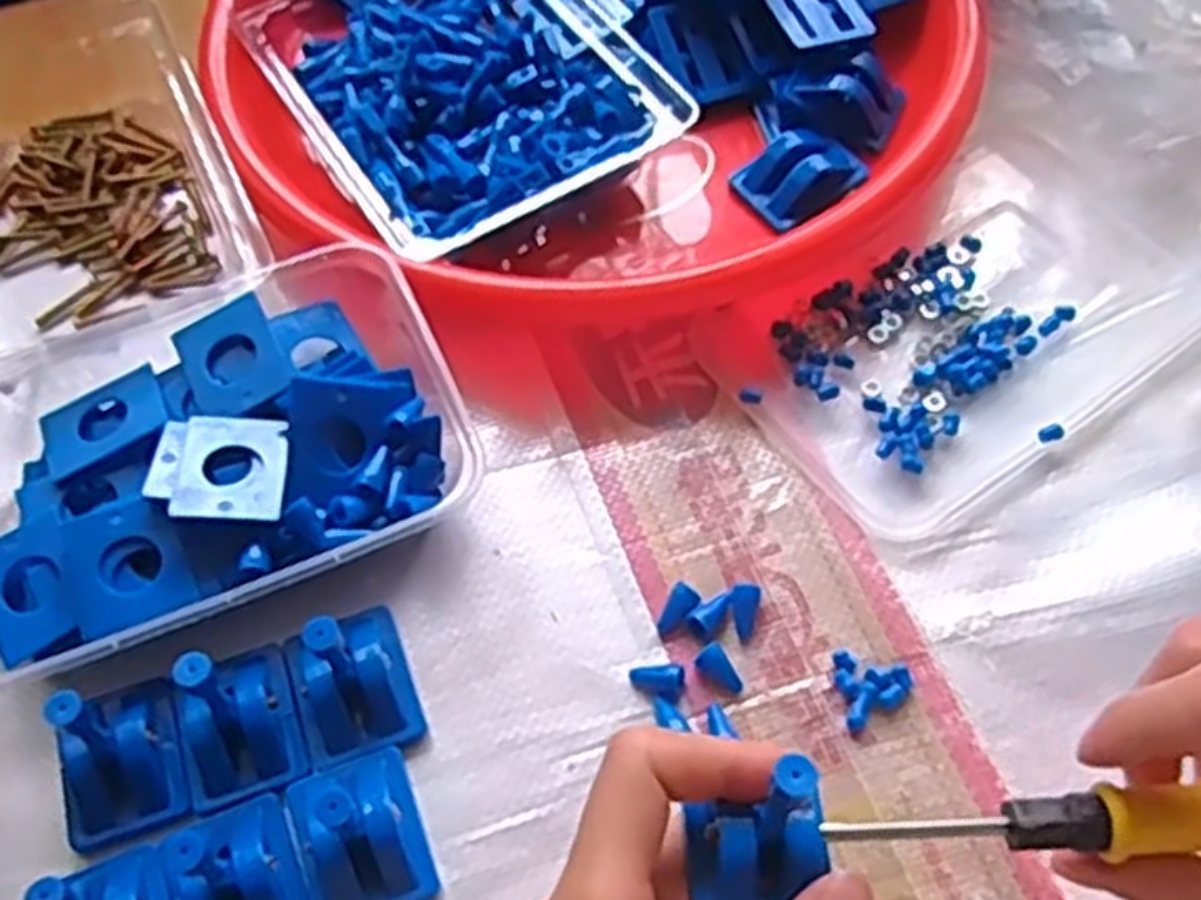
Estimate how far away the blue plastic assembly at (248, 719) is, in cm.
32.3
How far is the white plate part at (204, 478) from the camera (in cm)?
35.6
